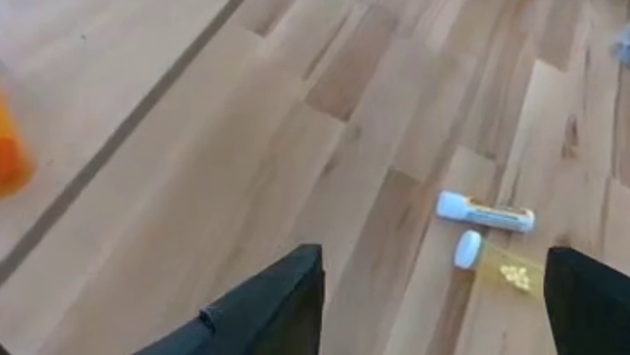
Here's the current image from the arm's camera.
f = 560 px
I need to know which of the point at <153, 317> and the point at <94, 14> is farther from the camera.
point at <153, 317>
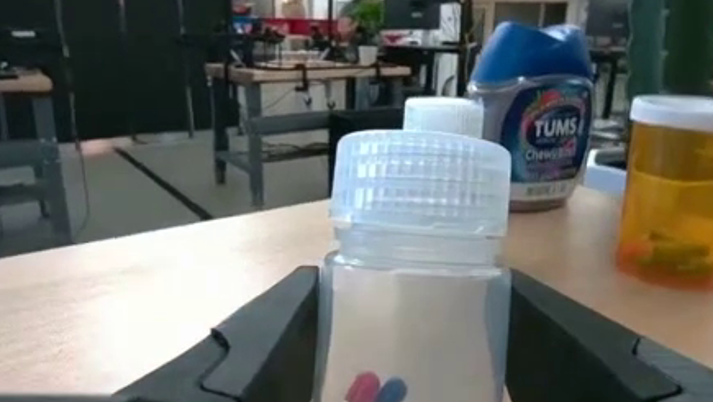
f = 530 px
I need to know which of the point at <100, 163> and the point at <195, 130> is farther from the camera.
point at <195, 130>
